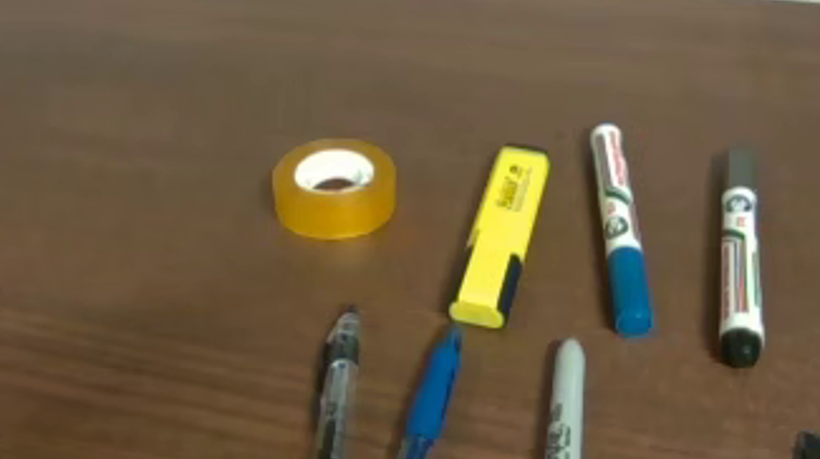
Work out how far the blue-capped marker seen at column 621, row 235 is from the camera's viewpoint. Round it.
14in
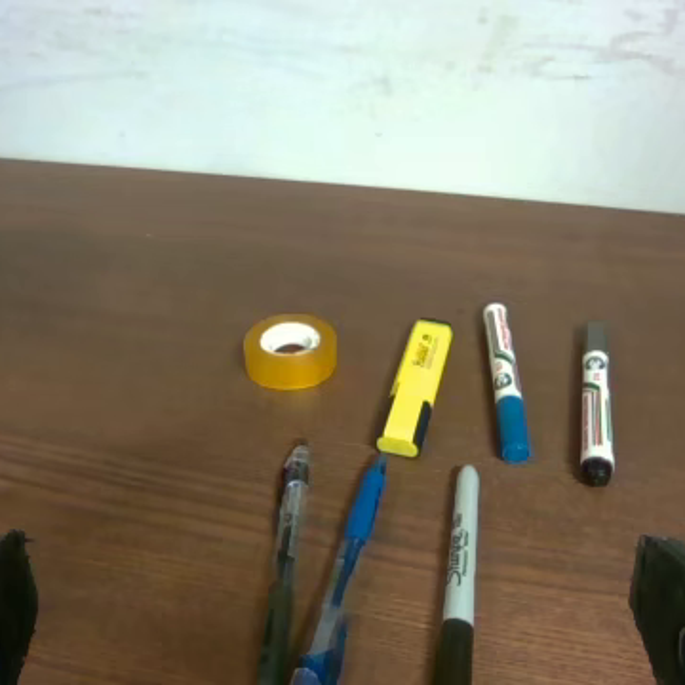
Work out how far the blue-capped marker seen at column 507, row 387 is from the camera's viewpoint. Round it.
14in
